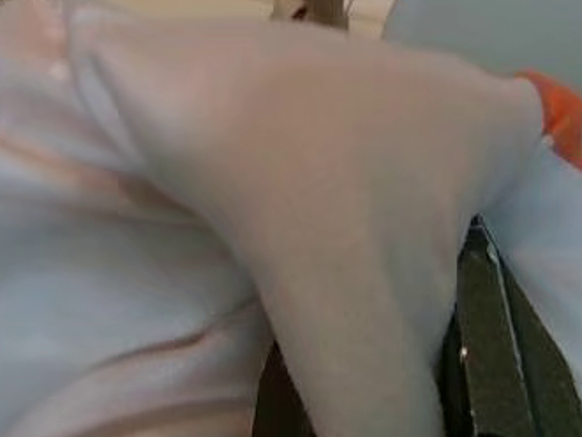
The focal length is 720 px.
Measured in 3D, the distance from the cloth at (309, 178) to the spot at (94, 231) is 5.8 centimeters.
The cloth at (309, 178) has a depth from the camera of 7.0 centimeters.
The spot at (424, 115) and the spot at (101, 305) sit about 6.0 centimeters from each other.
